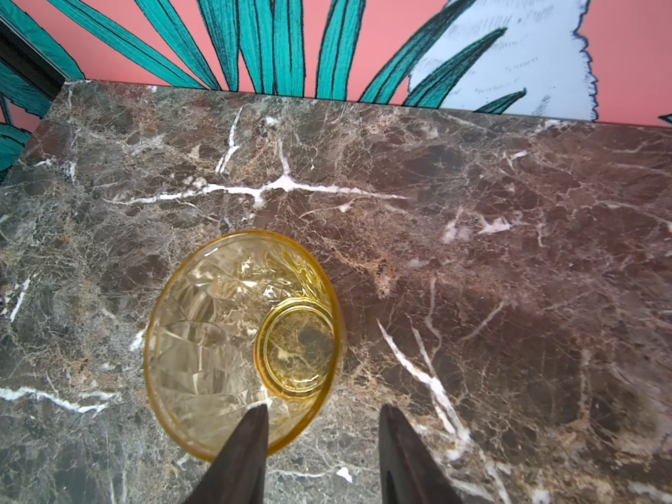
pixel (40,336) or pixel (103,450) in front ... pixel (103,450)
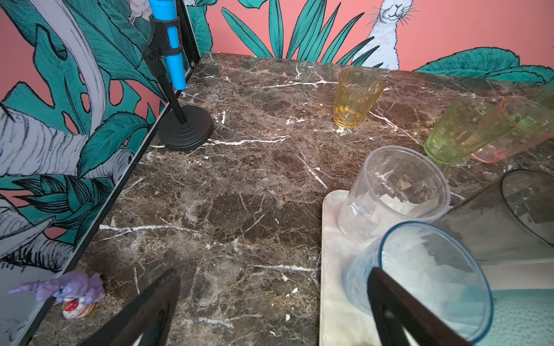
pixel (418,150) or pixel (184,316) in front ... pixel (184,316)
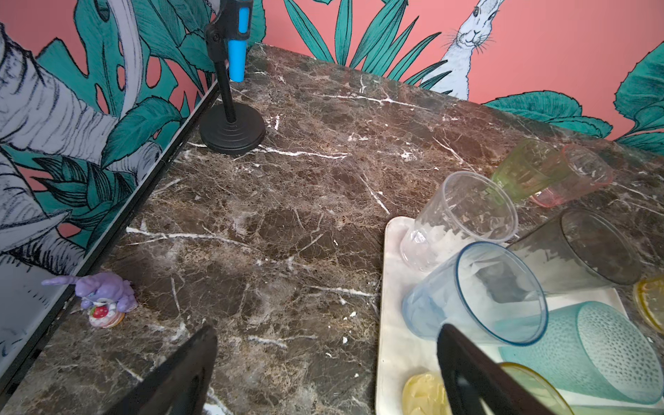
pixel (516,84) or pixel (280,285) in front ... pixel (280,285)
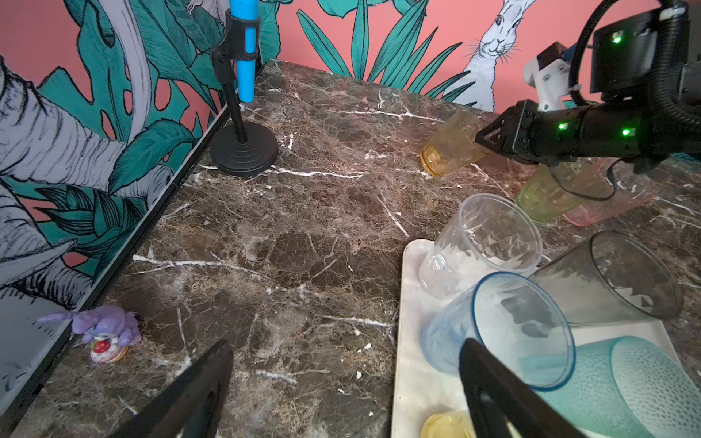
pixel (270,349) or pixel (474,249) in front ... pixel (474,249)
